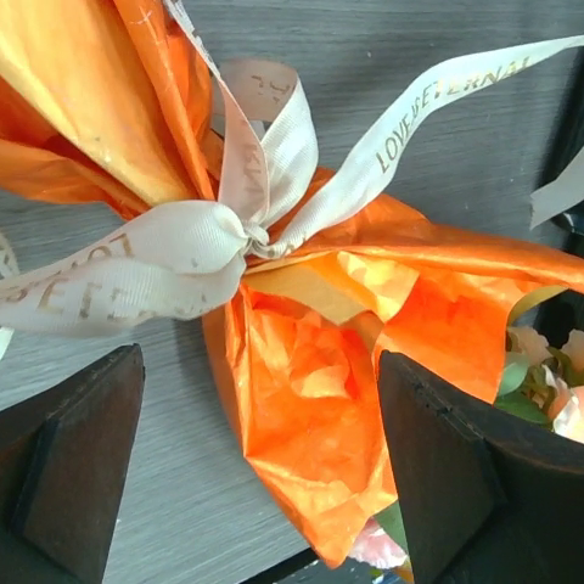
If a pan meant to centre the orange paper at <46, 94> went the wrong way, which edge of the view would the orange paper at <46, 94> drift toward, left or right? Format: JSON
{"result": "left"}
Suppose the orange paper at <46, 94> gets bumped leftward in the photo. Does that move it toward the centre? Format: JSON
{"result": "no"}
